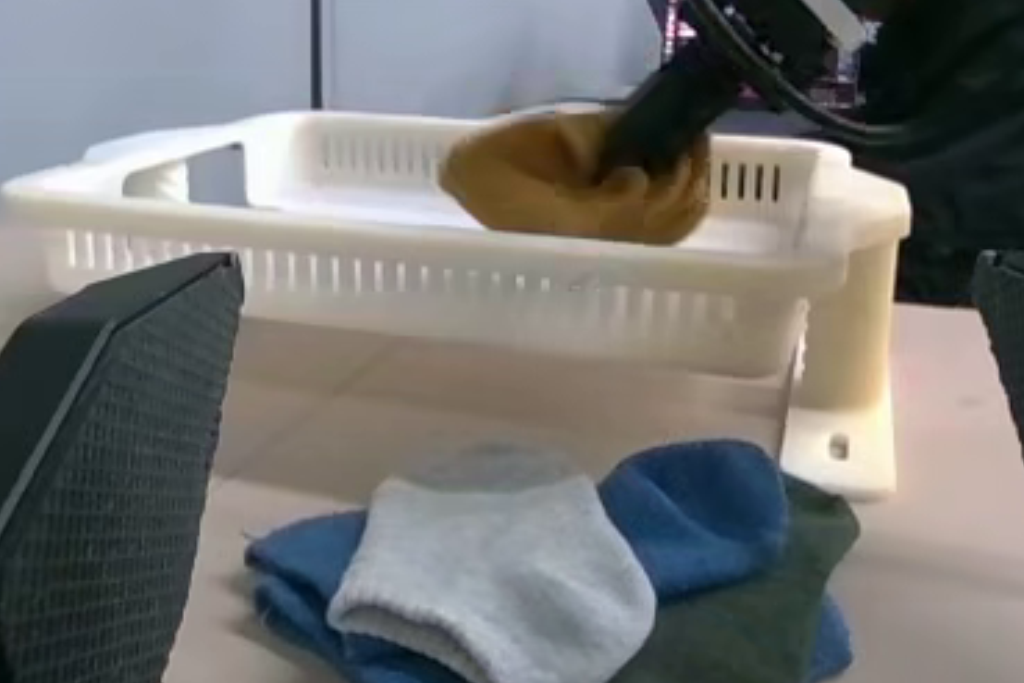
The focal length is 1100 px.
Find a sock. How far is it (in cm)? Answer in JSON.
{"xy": [584, 176], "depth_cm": 44.9}
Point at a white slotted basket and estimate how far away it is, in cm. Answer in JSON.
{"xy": [453, 267], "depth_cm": 41.2}
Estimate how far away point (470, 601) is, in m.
0.296
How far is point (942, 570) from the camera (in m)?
0.371
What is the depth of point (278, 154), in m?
0.692
